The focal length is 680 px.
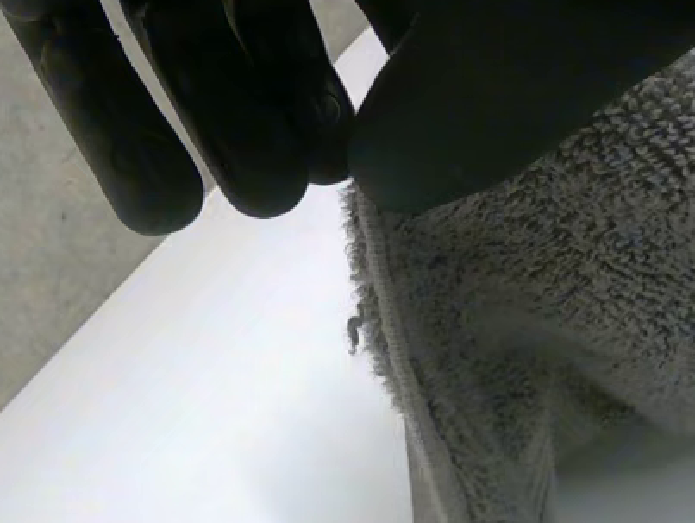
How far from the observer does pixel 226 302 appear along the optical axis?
24.52 inches

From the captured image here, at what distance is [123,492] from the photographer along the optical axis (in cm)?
52.1

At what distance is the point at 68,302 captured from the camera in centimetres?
75.0

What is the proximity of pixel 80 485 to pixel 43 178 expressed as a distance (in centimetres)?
32.6

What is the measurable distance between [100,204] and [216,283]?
0.628 feet

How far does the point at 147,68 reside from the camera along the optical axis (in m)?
0.74

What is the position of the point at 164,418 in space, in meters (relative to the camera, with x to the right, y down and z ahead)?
(-0.149, 0.127, 0.555)

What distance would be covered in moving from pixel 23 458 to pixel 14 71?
0.38 meters

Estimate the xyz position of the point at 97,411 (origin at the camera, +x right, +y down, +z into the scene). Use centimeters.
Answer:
(-22.7, 13.6, 61.7)

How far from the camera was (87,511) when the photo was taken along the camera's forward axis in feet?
1.74

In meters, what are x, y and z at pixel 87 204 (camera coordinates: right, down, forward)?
(-0.286, -0.063, 0.737)

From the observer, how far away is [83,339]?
2.402 feet

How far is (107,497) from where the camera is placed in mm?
529

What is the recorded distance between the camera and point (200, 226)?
754 mm

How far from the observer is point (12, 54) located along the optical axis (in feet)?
2.18
